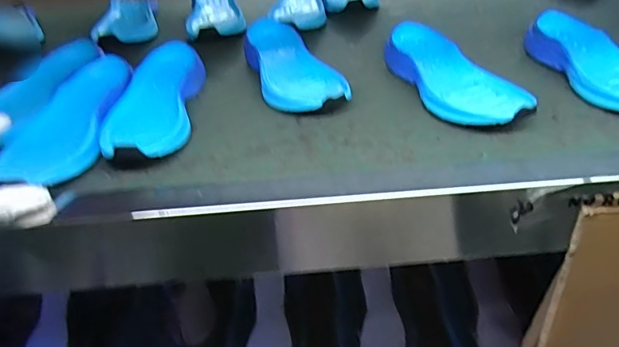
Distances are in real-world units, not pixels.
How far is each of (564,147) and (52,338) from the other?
870 mm

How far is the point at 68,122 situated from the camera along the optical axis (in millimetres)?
546

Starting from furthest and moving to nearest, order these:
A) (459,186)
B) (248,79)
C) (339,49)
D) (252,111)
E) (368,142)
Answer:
(339,49) → (248,79) → (252,111) → (368,142) → (459,186)

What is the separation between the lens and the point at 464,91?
0.568 m

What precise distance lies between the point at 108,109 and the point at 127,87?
1.87 inches

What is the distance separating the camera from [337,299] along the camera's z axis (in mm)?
869

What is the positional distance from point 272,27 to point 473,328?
599 mm

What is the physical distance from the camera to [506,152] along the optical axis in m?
0.494

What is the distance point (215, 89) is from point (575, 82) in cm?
44.8

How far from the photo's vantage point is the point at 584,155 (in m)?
0.480

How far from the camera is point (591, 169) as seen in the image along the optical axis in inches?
17.93

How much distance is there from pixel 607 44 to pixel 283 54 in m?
0.416

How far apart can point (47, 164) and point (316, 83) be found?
310 millimetres

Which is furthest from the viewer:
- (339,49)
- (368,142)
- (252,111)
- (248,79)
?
(339,49)

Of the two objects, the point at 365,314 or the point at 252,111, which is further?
the point at 365,314

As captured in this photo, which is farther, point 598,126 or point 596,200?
point 598,126

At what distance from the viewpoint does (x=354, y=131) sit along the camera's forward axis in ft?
1.779

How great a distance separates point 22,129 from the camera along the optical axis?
20.93 inches

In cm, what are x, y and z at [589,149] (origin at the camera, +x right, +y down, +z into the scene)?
(28.3, -2.5, 49.1)

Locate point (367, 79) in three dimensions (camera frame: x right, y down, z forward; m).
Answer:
(0.077, -0.125, 0.640)

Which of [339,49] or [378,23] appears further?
[378,23]

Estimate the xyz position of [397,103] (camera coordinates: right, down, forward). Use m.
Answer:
(0.107, -0.086, 0.589)

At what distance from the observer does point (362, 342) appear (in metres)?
0.831
